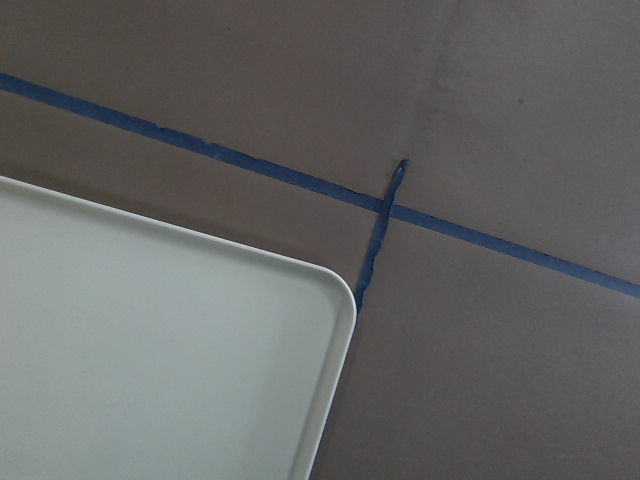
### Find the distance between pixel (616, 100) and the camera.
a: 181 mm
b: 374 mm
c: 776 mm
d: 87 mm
b

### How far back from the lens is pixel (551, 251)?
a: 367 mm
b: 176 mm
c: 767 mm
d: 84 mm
a

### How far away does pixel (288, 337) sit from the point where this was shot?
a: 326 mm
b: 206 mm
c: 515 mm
a

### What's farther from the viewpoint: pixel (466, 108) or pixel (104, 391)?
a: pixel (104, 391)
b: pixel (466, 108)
b

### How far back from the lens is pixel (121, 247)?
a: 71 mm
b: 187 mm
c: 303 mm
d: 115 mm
c

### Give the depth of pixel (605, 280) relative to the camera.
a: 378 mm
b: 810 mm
a

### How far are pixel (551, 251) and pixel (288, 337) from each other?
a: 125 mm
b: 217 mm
b

